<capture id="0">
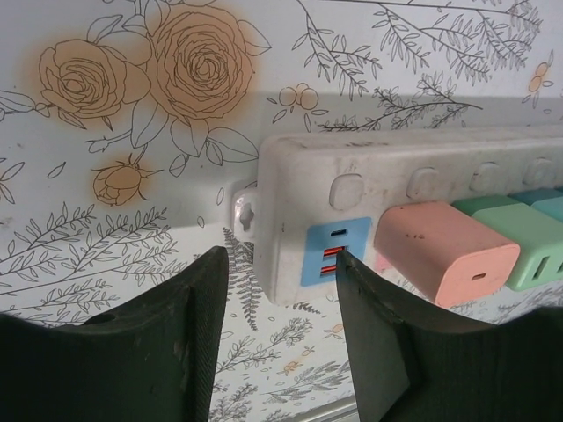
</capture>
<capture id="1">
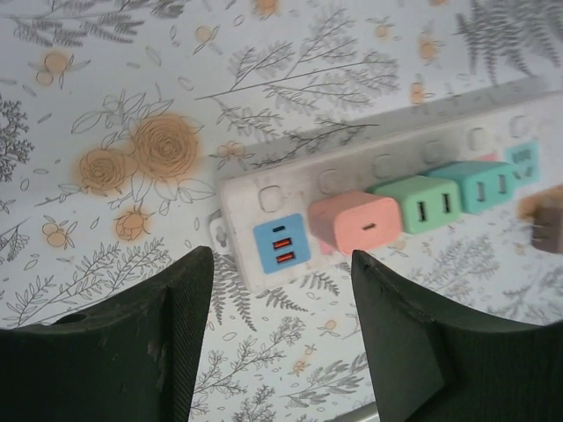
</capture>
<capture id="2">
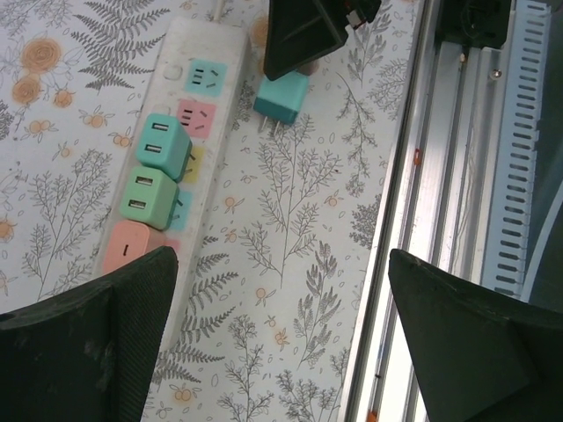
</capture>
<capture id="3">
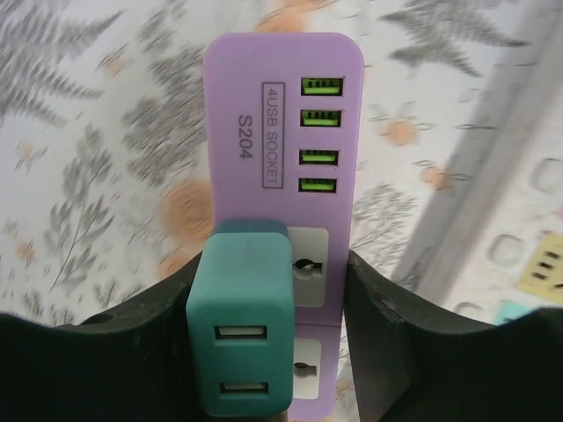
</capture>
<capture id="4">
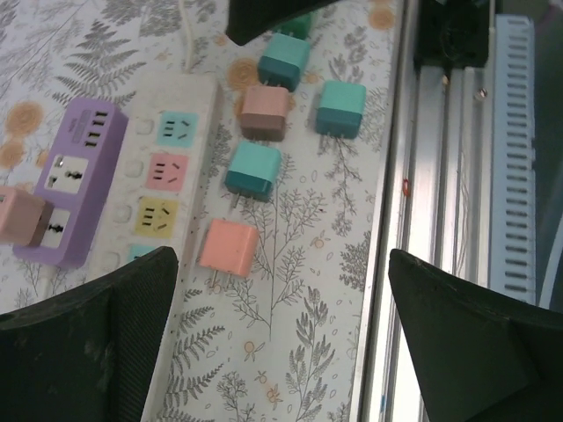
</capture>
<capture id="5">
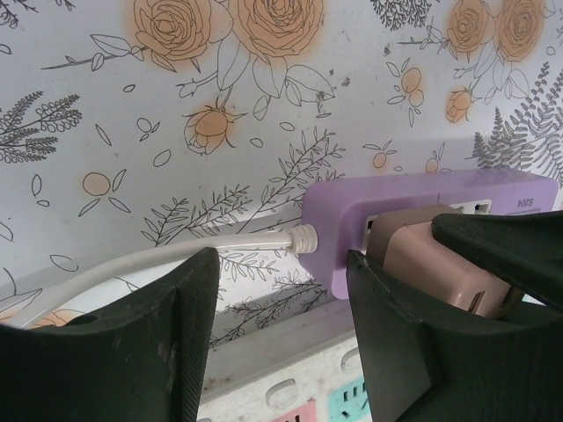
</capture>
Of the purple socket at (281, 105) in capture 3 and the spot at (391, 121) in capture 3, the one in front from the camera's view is the purple socket at (281, 105) in capture 3.
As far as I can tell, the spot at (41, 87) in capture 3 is 19.0cm from the camera.
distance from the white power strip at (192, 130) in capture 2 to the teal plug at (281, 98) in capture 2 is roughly 8.6cm
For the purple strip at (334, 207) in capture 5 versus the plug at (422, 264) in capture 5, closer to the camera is the plug.
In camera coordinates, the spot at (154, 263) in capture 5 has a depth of 14.8cm.
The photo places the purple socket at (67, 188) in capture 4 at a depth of 30.5cm.
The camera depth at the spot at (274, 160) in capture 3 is 11.4cm.
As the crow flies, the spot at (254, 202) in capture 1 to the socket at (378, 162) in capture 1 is 9.2cm.
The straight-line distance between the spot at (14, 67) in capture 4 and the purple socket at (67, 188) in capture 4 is 19.1cm.
